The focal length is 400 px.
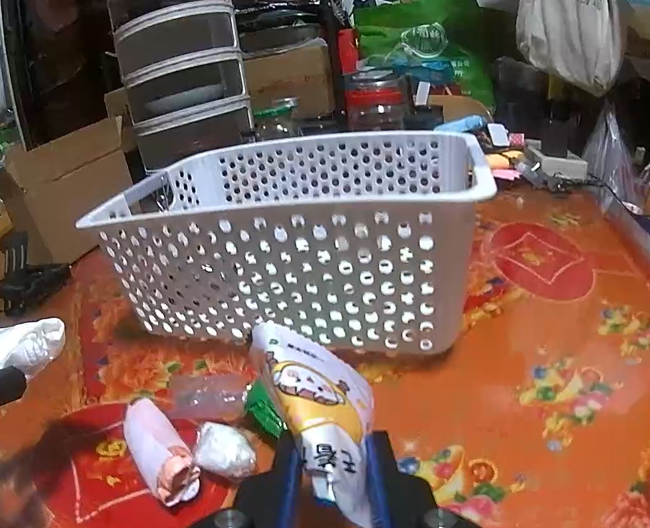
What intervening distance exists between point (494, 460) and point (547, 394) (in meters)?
0.07

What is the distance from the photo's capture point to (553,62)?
67.6 centimetres

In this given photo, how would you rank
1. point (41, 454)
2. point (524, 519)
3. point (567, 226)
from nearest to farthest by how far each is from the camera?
point (524, 519)
point (41, 454)
point (567, 226)

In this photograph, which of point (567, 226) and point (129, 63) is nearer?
point (567, 226)

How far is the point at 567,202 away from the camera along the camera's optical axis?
1.687 ft

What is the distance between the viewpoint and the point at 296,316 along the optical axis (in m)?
0.26

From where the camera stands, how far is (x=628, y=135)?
2.222 ft

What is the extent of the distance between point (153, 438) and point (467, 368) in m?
0.21

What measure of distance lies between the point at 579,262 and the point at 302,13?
0.94 meters

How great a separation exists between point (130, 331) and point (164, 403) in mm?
124

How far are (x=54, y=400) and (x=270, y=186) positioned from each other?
12.16 inches

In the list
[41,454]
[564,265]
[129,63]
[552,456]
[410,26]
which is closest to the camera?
[552,456]

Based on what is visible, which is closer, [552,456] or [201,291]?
[552,456]

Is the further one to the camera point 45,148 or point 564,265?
point 45,148

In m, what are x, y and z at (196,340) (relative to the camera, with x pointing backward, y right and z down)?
(-0.327, -0.111, 0.063)

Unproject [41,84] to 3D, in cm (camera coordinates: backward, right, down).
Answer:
(-84.3, -78.9, -55.7)

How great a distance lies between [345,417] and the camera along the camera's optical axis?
0.11m

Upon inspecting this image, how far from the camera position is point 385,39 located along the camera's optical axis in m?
1.03

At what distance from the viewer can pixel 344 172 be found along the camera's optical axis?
1.350 ft

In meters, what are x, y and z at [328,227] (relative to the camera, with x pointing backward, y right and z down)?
(-0.217, 0.002, -0.020)

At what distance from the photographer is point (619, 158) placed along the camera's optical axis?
2.216ft

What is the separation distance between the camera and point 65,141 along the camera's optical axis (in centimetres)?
51.3

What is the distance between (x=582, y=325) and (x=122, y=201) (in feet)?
1.34
